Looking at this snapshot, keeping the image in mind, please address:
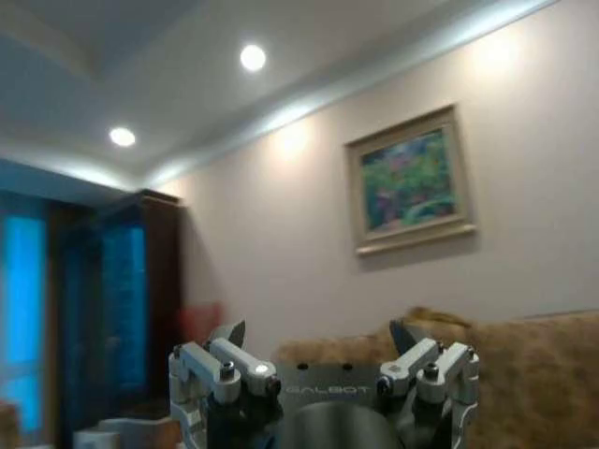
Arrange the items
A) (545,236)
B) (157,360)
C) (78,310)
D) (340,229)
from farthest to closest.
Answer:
(78,310)
(157,360)
(340,229)
(545,236)

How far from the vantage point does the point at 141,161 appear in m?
3.418

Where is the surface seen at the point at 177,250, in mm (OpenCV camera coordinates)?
(-1259, 159, 3056)

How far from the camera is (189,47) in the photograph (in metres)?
2.182

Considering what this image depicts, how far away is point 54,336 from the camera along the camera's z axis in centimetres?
335.4

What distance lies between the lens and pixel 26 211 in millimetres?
3393

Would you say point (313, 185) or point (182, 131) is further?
point (182, 131)

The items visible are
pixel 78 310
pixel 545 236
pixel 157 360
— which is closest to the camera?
pixel 545 236

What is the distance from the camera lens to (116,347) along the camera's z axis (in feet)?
9.224

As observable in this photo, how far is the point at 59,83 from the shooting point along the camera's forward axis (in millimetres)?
2312

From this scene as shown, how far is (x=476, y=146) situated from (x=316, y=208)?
117.2 cm

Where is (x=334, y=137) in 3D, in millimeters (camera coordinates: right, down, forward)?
(259, -554, 2466)

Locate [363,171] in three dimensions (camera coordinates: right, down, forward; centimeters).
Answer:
(46.1, -32.6, 230.0)

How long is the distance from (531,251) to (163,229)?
2948mm

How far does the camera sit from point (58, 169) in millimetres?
2868

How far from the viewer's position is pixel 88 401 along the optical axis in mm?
2995

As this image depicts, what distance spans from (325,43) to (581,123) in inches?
65.13

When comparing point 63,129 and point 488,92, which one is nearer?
point 488,92

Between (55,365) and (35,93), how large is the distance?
7.392 feet

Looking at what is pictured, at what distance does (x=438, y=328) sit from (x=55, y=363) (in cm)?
391.8

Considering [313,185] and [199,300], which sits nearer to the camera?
[313,185]

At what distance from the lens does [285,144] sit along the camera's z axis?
266.7 centimetres

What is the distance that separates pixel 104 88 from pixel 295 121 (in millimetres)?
1543
